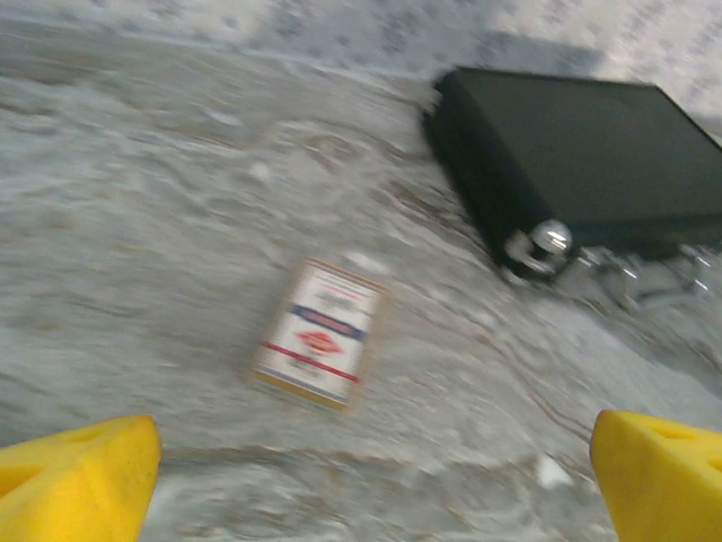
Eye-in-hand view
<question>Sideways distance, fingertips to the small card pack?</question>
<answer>3.2 cm left</answer>
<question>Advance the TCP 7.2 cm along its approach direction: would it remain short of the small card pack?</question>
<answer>yes</answer>
